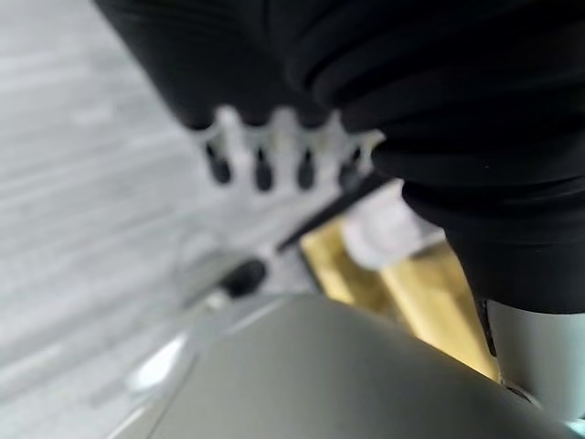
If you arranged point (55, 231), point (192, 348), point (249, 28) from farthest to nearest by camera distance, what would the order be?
point (55, 231)
point (192, 348)
point (249, 28)

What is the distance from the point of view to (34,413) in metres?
0.455

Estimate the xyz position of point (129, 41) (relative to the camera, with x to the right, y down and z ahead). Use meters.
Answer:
(-0.042, -0.049, 0.072)

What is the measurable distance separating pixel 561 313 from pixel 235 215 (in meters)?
0.589

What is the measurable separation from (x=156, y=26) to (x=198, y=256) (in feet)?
1.832

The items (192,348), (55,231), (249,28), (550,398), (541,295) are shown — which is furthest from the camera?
(55,231)

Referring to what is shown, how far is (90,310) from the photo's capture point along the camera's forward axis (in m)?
0.517

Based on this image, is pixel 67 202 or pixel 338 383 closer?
pixel 338 383

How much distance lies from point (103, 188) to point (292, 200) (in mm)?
392

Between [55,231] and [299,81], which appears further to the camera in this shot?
[55,231]

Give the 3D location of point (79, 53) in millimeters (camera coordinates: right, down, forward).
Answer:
(-500, -415, 649)

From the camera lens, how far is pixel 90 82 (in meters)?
0.636

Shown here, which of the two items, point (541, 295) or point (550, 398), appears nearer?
point (541, 295)

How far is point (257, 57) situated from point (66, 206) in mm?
639

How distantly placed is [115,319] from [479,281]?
0.593 m

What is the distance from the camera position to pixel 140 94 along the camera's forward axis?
26.21 inches

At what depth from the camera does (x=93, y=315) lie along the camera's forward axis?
20.33 inches

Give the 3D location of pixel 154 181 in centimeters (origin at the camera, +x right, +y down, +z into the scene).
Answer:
(-30.7, -11.5, 60.9)

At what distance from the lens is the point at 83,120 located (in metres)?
0.604

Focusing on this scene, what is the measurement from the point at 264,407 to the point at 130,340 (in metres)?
0.523

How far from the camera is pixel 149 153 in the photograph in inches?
24.64

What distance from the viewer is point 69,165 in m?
0.568

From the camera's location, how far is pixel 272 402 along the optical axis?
10.7 cm
